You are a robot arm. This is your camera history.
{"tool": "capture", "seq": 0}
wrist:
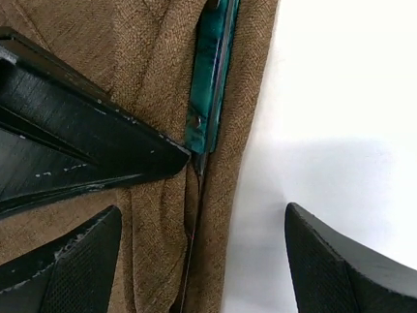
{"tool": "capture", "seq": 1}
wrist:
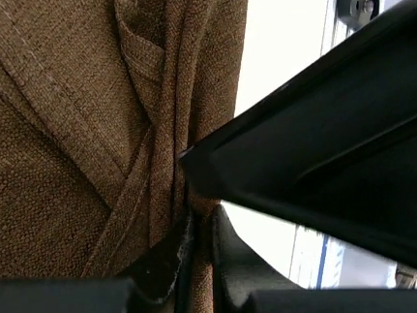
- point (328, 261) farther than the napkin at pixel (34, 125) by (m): 0.248
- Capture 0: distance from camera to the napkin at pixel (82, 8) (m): 0.185
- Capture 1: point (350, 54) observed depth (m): 0.085
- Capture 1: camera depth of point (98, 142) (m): 0.121
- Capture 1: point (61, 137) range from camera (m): 0.110
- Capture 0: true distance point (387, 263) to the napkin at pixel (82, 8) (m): 0.171
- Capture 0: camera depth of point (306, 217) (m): 0.131
